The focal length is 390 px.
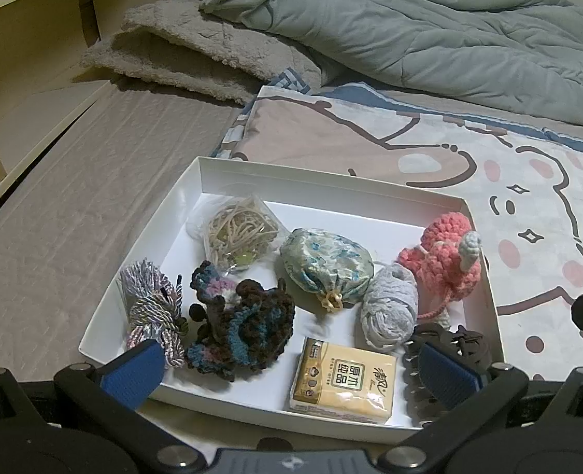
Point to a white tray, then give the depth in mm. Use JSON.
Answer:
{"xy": [323, 183], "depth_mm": 434}

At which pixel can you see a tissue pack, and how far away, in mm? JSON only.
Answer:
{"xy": [344, 380], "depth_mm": 268}

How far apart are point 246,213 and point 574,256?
402 millimetres

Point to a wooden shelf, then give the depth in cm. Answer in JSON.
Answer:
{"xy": [8, 31], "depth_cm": 60.4}

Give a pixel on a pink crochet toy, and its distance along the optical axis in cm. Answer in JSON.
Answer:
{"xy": [445, 261], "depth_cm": 31.4}

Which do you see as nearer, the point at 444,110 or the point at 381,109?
the point at 381,109

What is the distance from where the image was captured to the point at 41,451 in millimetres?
52

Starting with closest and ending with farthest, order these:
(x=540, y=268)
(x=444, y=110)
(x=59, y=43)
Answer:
(x=540, y=268) → (x=444, y=110) → (x=59, y=43)

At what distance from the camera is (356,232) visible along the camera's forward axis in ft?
1.410

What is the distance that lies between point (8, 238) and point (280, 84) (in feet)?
1.661

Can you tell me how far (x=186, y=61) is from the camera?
2.242 feet

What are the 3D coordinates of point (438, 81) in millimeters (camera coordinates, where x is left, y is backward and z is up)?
(-301, -719, 322)

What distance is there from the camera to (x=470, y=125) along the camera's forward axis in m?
0.591

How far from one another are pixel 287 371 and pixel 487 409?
244mm

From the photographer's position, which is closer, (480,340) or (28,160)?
(480,340)

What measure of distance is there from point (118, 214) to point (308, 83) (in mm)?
432

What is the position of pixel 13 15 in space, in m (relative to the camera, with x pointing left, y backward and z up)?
(0.618, -0.604, 0.509)

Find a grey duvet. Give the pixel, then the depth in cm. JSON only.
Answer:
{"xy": [448, 35], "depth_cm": 72.2}

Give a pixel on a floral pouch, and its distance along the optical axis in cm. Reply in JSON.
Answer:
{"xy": [325, 266], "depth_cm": 33.9}

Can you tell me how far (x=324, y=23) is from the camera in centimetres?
66.0

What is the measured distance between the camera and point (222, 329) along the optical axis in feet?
0.853

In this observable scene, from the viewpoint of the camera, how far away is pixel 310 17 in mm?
653

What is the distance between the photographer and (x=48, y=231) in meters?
0.433
